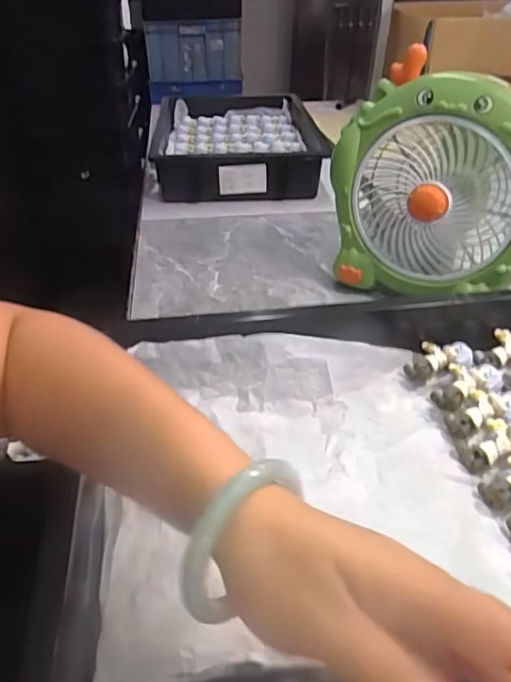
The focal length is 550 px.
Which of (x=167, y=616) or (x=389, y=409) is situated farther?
(x=389, y=409)

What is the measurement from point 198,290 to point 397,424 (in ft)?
1.115

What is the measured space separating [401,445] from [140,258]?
18.67 inches

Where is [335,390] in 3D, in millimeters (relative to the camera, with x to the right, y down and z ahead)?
(68, 42, 484)

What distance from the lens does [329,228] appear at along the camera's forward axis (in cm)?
86.6

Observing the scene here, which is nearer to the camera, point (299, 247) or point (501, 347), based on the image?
point (501, 347)

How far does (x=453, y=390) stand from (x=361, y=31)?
7.272 feet

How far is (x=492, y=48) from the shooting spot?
130.5 centimetres

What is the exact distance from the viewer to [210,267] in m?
0.759

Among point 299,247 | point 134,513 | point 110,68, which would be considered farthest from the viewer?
point 110,68

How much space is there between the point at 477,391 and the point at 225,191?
58.9 cm

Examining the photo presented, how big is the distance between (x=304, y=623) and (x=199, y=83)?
2363 mm

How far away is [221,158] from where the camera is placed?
879 millimetres

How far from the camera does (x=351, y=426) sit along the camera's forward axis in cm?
44.5

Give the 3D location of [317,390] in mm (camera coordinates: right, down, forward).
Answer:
(53, 41, 481)

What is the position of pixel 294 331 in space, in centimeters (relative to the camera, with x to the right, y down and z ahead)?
(3.5, -1.0, 50.1)

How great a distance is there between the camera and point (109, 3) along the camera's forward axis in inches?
36.78

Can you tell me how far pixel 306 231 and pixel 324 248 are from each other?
4.9 centimetres

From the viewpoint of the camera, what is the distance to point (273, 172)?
898 mm

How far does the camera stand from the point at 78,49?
100.7 cm

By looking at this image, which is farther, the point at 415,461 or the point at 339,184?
the point at 339,184

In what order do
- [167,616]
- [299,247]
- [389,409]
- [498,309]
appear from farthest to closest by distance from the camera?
[299,247] → [498,309] → [389,409] → [167,616]

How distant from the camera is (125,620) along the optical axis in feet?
0.985
